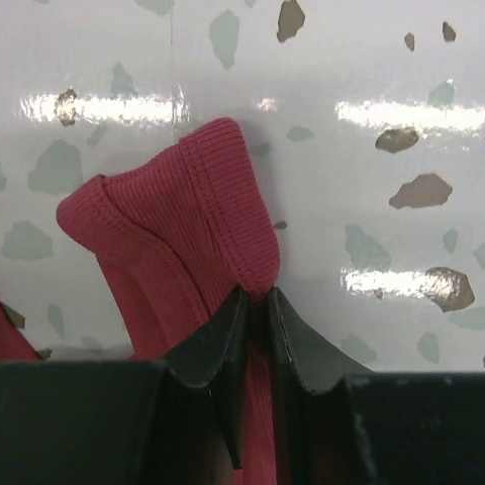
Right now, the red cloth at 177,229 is 3.9 cm from the gripper tips.
